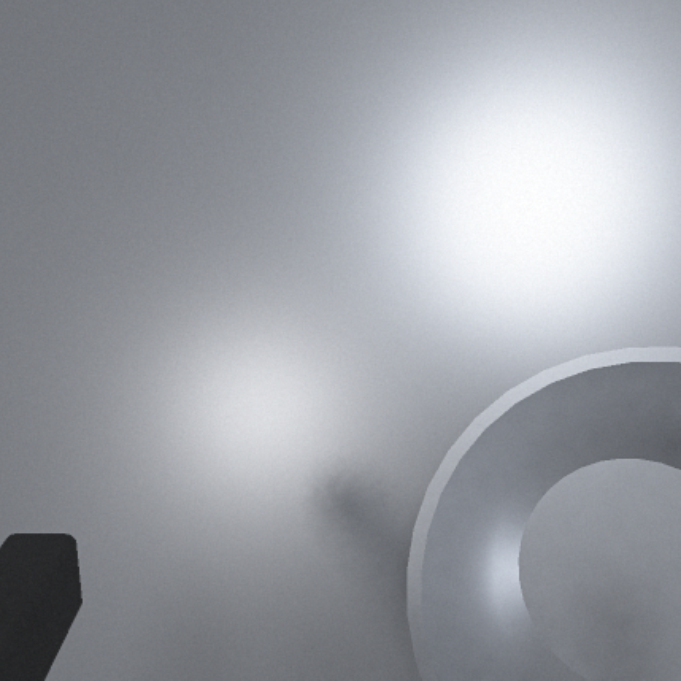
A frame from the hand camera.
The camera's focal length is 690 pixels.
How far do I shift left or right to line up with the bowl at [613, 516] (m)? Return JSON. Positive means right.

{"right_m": 0.059}

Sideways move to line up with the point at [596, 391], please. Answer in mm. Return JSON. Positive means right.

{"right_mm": 51}

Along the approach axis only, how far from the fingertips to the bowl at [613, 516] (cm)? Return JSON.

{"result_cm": 5.6}

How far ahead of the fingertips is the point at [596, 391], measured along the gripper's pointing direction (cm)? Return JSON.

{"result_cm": 5.4}

